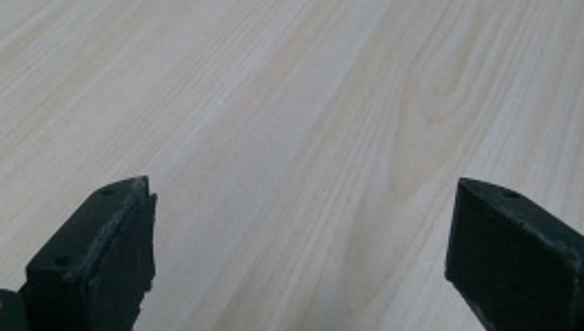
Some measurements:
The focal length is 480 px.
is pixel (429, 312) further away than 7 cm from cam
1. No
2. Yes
2. Yes
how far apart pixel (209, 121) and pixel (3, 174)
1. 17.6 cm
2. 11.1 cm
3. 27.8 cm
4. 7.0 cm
4. 7.0 cm
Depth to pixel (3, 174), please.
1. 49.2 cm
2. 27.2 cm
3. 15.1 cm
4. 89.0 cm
3. 15.1 cm
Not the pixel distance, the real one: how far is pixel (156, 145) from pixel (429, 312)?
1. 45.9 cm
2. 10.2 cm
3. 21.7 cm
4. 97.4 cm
2. 10.2 cm
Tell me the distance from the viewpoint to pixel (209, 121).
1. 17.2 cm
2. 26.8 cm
1. 17.2 cm
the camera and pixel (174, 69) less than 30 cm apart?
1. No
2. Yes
2. Yes
